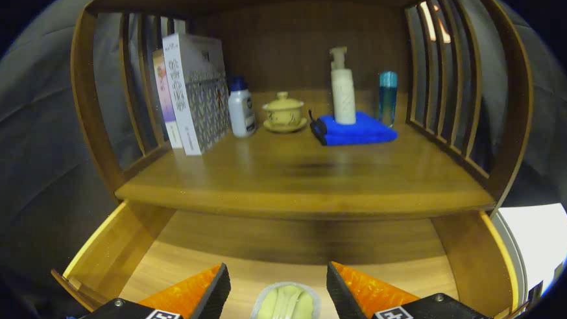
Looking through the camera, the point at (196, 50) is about 12.1 inches away.
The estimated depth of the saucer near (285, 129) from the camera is 16.0 inches.
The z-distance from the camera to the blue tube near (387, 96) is 14.4 inches.
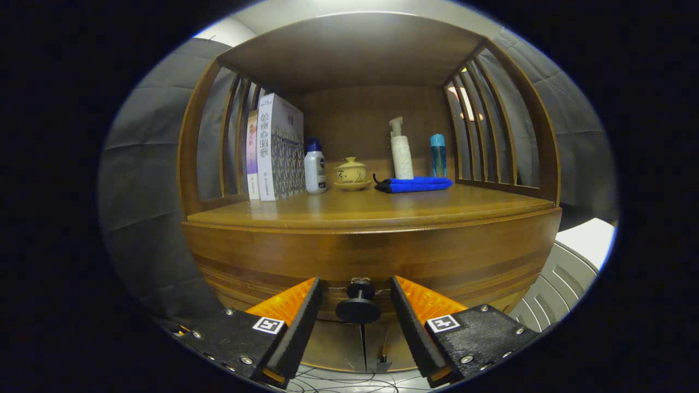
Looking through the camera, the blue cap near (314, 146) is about 14.3 inches away.
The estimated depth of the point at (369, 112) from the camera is 17.9 inches.
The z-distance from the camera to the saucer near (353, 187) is 15.1 inches.
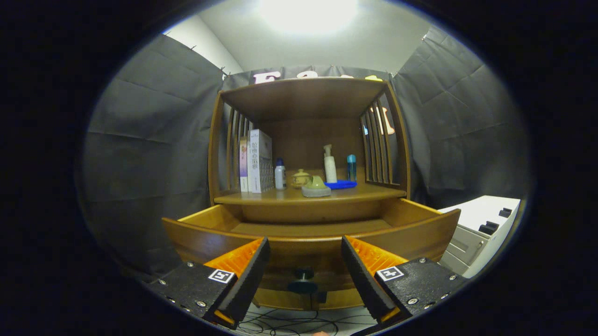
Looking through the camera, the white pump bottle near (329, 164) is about 24.3 inches away.
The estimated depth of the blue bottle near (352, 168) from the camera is 23.7 inches.
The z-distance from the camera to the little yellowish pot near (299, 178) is 23.1 inches.
